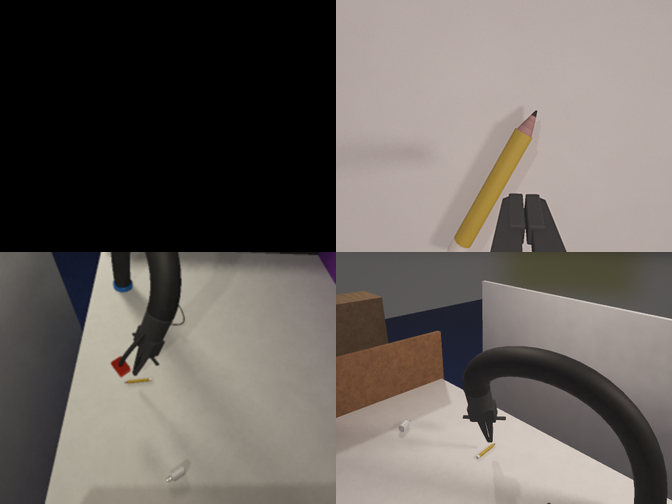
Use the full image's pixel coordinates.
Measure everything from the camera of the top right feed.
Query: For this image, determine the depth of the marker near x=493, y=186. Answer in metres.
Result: ~0.129 metres
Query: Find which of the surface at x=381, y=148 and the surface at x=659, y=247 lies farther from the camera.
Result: The surface at x=659, y=247
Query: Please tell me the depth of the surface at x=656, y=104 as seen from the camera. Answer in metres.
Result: ~0.142 metres
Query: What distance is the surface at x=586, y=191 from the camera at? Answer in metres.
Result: ~0.146 metres
